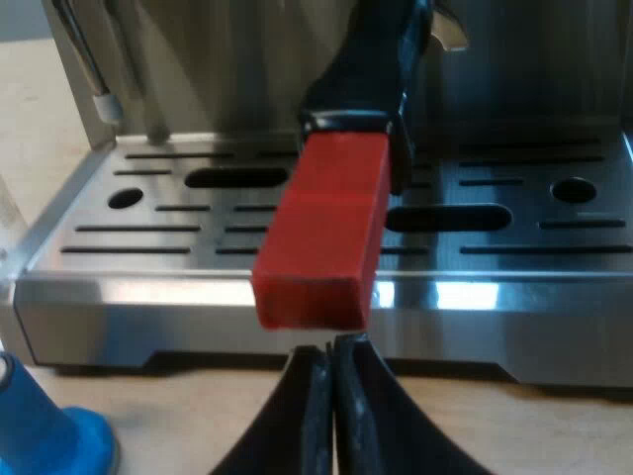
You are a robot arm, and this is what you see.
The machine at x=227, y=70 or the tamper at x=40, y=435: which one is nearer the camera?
tamper
